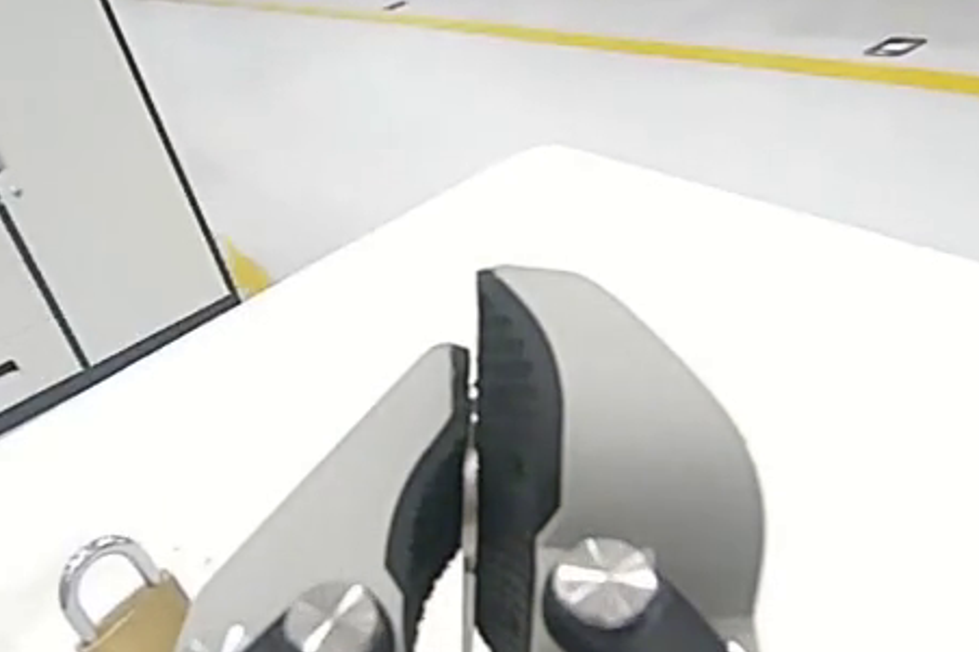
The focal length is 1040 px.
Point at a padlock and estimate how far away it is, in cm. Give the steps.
Position in the image: (139, 633)
Opposite edges: (79, 649), (170, 576)
Size in the image = √((170 - 79)² + (649 - 576)²) = 117 px
Physical size ≈ 4.5 cm
Depth = focal length · physical size / size in the image = 1040 · 4.5 / 117 = 40.0 cm
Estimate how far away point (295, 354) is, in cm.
58.7
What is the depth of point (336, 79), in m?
3.925
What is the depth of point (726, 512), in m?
0.094
